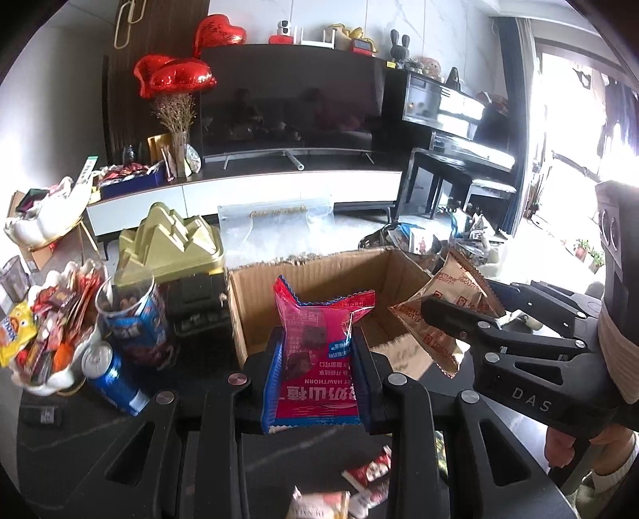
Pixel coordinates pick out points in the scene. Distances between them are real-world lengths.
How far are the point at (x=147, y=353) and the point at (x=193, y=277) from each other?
14.0 centimeters

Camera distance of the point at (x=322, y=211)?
42.1 centimeters

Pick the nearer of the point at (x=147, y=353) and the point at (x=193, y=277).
the point at (x=147, y=353)

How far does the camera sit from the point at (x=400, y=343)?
20.6 centimeters

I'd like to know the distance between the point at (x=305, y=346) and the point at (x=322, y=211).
34.3 centimeters

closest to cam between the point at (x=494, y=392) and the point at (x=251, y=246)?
the point at (x=494, y=392)

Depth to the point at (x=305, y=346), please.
10.7 centimeters

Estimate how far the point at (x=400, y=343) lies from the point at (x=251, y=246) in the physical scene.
29.9 centimeters

